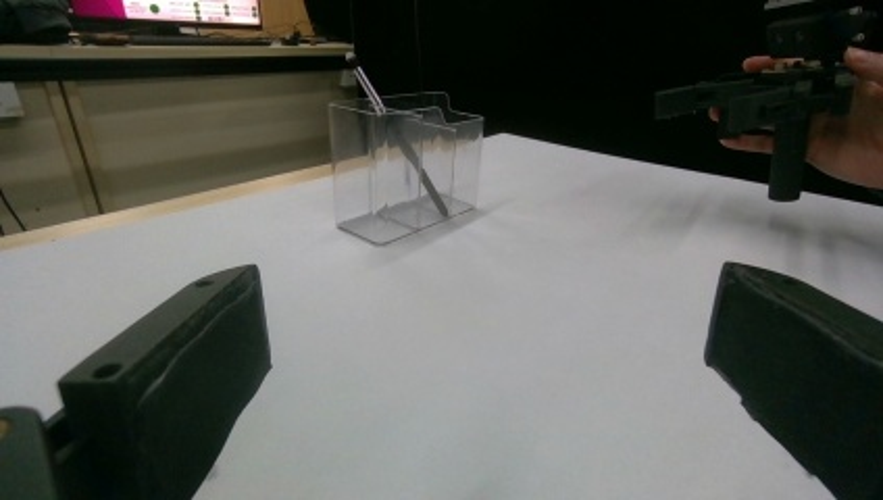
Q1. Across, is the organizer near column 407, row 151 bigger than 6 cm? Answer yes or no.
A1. Yes.

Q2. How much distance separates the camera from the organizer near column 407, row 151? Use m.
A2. 0.338 m.

